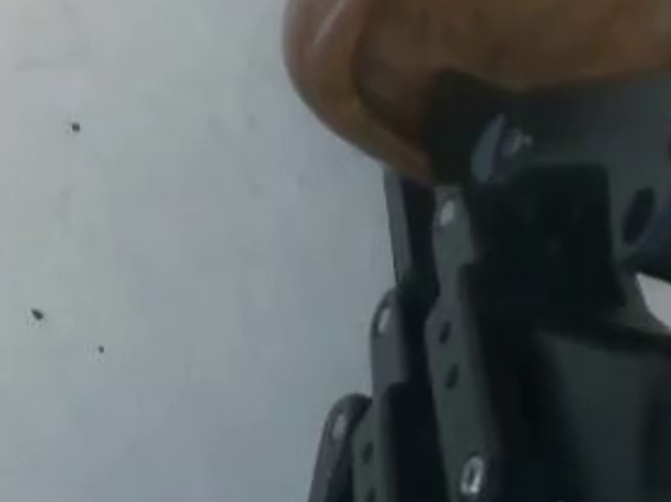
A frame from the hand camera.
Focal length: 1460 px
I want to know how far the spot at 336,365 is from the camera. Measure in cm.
36.9 cm
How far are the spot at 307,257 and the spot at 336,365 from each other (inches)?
1.3 in
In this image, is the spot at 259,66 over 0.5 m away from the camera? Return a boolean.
false
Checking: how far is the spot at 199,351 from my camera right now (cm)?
37.6 cm
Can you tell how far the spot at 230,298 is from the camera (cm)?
36.3 cm
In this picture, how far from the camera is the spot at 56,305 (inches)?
14.9 in
